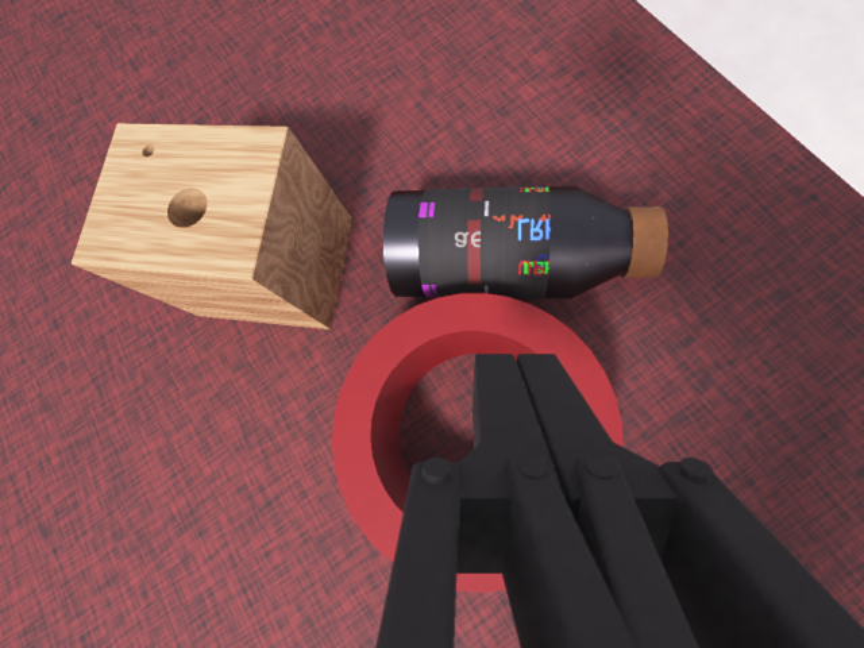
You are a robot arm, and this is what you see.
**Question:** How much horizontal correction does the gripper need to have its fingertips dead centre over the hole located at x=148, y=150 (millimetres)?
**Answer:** ~173 millimeters

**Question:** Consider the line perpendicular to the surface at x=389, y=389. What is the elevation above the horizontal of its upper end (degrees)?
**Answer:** ~0 degrees

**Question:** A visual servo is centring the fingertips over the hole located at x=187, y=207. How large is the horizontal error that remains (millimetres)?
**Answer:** ~140 millimeters

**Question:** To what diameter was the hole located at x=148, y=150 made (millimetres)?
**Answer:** ~6 millimeters

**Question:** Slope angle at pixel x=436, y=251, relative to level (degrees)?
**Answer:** ~31 degrees

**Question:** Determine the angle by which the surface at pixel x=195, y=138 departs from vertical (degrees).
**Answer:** ~90 degrees

